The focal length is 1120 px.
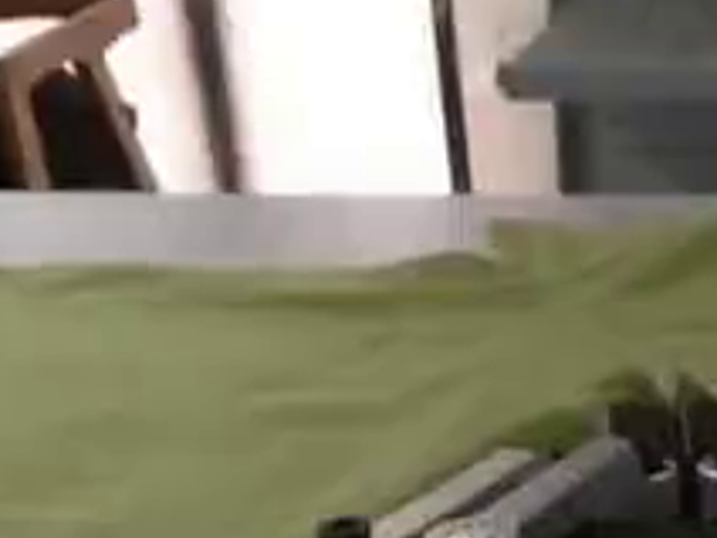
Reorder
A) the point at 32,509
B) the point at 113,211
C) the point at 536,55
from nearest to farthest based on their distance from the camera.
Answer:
the point at 32,509, the point at 113,211, the point at 536,55

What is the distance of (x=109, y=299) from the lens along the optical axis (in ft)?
1.915

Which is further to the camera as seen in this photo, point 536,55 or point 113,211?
point 536,55

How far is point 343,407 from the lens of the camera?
0.450 m

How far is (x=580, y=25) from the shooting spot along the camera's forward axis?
128.4 cm

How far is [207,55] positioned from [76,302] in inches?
58.64

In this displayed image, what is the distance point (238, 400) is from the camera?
46.9 centimetres

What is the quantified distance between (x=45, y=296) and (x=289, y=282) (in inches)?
4.75

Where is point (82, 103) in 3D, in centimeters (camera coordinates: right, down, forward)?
(-39.3, -24.9, 179.8)

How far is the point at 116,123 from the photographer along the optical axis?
1.819 metres

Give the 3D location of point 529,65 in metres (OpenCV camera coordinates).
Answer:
(0.175, -0.210, 1.149)

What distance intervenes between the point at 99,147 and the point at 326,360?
4.634 feet

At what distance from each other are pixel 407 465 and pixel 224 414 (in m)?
0.089

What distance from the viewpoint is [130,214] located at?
703 millimetres

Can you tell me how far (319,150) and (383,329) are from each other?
152.9cm

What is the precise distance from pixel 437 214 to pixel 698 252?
0.537 feet

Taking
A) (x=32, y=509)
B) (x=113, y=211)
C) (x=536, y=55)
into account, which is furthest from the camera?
(x=536, y=55)

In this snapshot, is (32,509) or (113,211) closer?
(32,509)

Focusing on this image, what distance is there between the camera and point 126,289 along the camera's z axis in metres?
0.593

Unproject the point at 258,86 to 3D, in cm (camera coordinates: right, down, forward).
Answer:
(-16.2, -31.7, 201.9)

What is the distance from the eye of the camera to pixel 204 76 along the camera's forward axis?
203.9 cm

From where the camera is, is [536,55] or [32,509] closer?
[32,509]

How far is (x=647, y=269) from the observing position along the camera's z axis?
0.507 meters
